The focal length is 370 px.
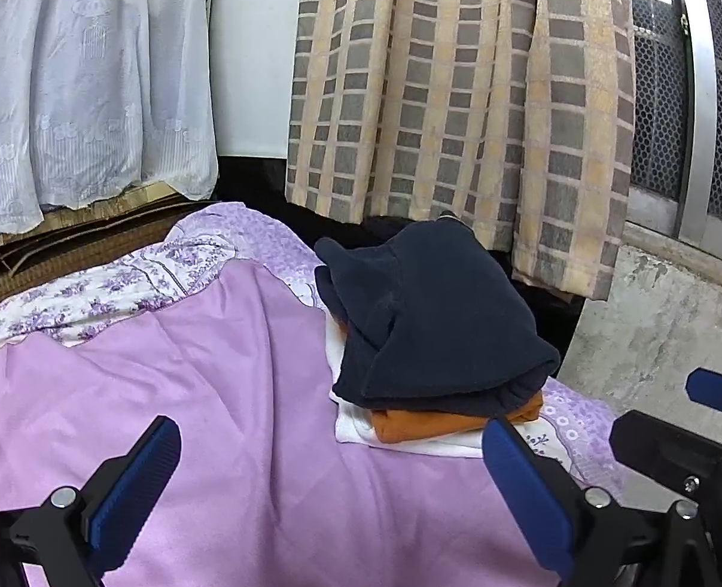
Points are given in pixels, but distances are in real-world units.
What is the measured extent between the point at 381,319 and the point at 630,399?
619 millimetres

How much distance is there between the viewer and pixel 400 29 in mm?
519

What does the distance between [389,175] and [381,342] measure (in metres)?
0.47

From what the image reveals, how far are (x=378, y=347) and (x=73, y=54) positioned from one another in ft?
2.48

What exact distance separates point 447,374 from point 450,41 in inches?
23.34

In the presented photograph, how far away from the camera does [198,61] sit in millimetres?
686

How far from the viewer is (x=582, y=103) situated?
321mm

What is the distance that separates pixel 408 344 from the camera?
0.24 meters

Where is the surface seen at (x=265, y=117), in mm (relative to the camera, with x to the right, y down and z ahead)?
(-221, -430, 795)

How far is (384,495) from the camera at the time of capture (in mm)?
241

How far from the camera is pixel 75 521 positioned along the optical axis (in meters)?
0.05

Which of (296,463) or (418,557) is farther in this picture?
(296,463)

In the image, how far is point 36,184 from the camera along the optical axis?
44.7 cm

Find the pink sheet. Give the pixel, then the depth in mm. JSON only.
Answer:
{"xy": [246, 434], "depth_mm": 283}

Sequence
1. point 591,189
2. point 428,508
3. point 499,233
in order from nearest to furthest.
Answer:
1. point 428,508
2. point 591,189
3. point 499,233

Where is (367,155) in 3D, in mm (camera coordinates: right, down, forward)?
(13, -215, 542)

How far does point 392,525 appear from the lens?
21.7 cm

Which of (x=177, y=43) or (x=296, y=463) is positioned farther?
(x=177, y=43)
